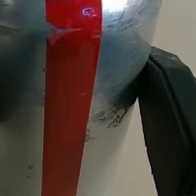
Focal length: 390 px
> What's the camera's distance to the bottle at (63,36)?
0.082 meters
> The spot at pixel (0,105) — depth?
0.104 meters
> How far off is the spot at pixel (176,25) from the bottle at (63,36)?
0.206 meters
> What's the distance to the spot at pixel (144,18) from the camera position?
0.090 meters
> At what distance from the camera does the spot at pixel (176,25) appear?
0.275 meters
